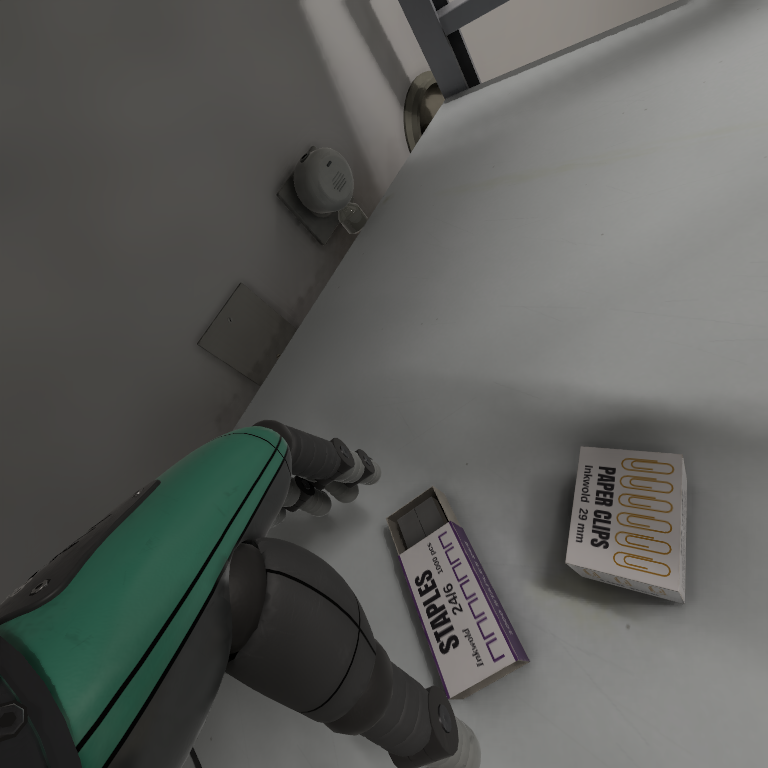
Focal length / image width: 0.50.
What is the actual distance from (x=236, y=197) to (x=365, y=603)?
42.8cm

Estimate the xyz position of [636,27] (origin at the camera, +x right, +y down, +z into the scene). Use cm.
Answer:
(24.3, -34.4, 38.9)

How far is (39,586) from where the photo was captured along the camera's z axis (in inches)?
2.79

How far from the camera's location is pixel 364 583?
24.8 cm

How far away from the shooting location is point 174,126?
400mm

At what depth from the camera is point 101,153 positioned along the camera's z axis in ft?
1.196

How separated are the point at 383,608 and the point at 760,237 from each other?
0.293m

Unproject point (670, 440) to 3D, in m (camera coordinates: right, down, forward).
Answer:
(0.138, 0.027, 0.194)

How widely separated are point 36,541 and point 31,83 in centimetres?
39.7

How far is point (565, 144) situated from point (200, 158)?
35.8 cm

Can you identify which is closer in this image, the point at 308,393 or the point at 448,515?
the point at 448,515

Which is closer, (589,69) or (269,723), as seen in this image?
(269,723)

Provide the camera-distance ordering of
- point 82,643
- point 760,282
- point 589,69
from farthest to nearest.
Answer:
point 589,69, point 760,282, point 82,643

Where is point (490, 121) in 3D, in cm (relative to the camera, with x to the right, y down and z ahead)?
(12.1, -29.7, 45.8)

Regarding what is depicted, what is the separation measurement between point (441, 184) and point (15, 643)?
481 mm

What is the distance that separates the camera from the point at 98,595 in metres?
0.067

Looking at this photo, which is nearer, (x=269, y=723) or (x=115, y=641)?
(x=115, y=641)

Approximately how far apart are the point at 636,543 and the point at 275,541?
13.9 cm

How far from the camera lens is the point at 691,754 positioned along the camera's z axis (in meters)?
0.141

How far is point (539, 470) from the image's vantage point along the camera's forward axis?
0.730ft

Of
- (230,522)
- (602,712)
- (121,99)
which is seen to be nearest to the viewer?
(230,522)

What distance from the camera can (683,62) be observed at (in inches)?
12.84

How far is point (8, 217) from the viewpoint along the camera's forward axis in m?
0.331
